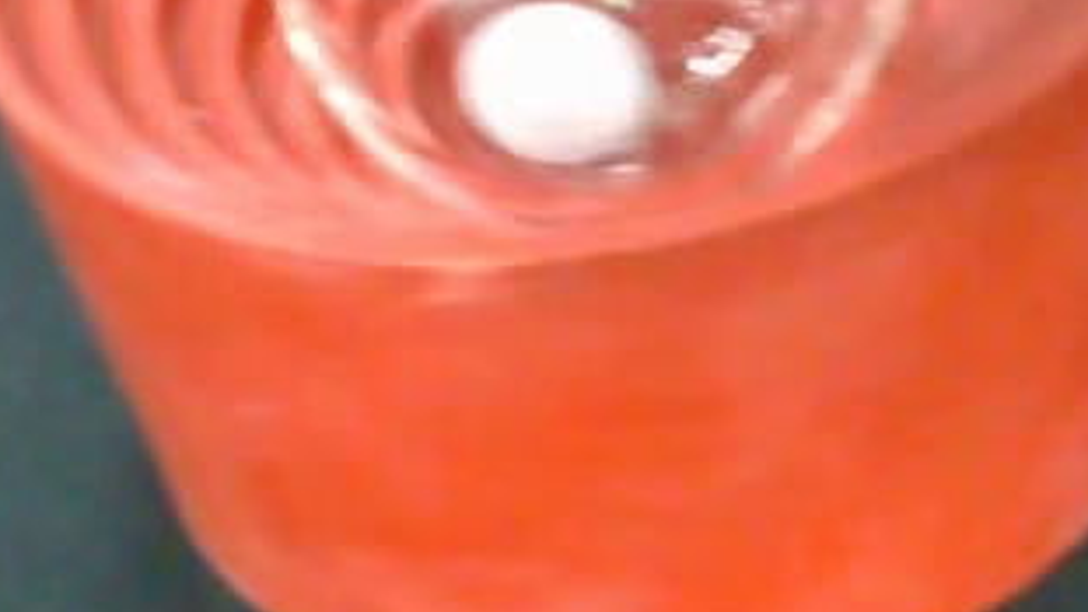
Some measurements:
teleop here, will the small white ball fit between the pads at 3 cm open? True or false? -> True.
